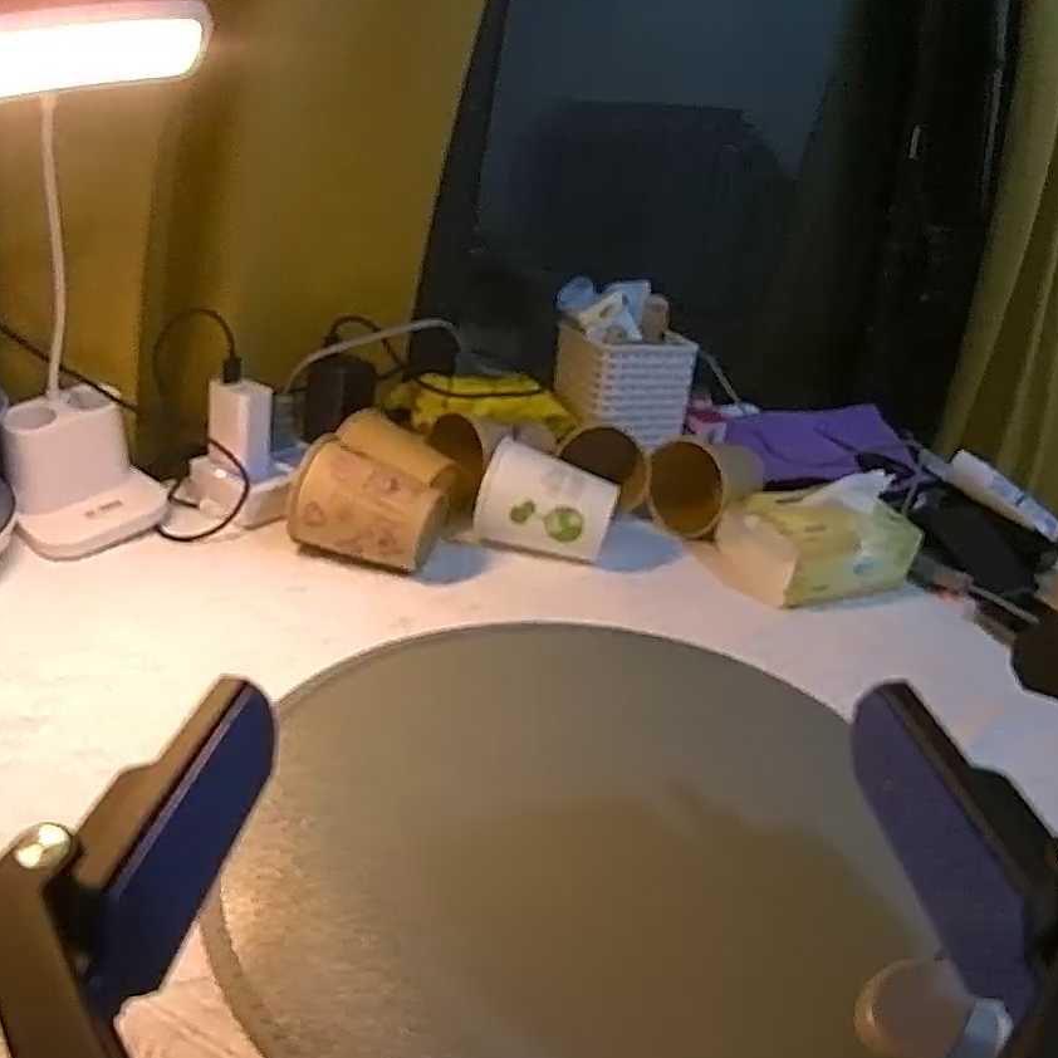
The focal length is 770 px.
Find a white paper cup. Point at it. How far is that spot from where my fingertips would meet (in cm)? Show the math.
Where the fingertips would meet: pixel (555, 682), depth ~ 13.1 cm
White paper cup: pixel (544, 505), depth ~ 49.1 cm
Forward = object depth - fingertip depth = 49.1 - 13.1 = 36.0 cm
Right of the fingertips ~ -0.8 cm
Down from the fingertips ~ -2.0 cm
Distance = sqrt(forward**2 + right**2 + down**2) = sqrt(36.0**2 + (-0.8)**2 + (-2.0)**2) = 36.1 cm
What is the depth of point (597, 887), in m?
0.261
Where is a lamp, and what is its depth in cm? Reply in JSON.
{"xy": [76, 483], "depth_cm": 43.3}
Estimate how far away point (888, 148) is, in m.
1.111
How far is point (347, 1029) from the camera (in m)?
0.188
